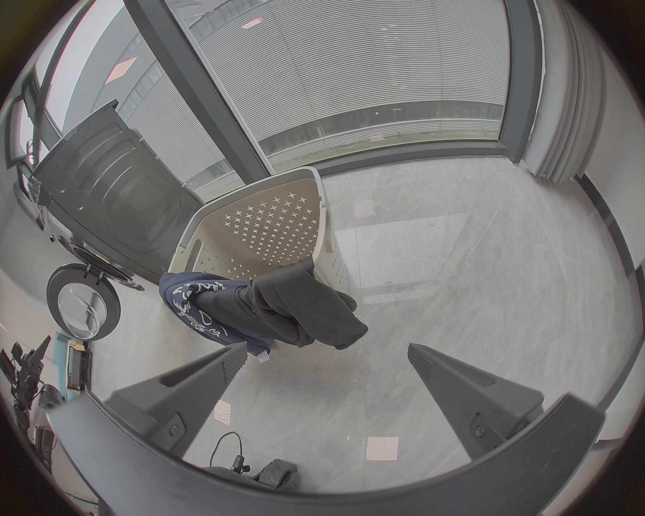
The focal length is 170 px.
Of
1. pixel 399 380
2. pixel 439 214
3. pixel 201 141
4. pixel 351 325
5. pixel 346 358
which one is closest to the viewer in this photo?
pixel 351 325

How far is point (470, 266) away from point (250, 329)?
0.641 metres

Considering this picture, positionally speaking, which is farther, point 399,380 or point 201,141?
point 201,141

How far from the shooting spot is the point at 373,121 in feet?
2.310

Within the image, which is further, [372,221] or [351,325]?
[372,221]

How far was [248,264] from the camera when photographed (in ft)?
1.911

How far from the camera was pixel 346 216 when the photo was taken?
0.710 m

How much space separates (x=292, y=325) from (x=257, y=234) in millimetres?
311

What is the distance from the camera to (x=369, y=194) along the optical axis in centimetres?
73.9

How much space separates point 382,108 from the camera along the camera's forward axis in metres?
0.645

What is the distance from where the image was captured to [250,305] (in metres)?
0.265

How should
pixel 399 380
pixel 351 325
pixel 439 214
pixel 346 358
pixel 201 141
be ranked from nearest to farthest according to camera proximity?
1. pixel 351 325
2. pixel 399 380
3. pixel 346 358
4. pixel 439 214
5. pixel 201 141

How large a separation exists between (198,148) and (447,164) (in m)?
1.345

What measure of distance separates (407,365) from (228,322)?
44.4cm

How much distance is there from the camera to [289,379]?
0.452 meters

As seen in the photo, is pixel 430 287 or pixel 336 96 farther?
pixel 336 96

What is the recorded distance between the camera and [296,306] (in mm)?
230

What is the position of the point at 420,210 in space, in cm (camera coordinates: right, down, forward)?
(37.8, -18.3, 61.8)

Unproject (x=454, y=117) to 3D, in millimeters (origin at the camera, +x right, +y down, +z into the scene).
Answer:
(674, -722, 610)

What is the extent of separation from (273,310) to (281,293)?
0.238ft

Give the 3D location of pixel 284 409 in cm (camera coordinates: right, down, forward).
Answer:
(-11.6, 45.3, 40.8)

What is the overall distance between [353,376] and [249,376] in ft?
1.136

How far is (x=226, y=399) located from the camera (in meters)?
0.458
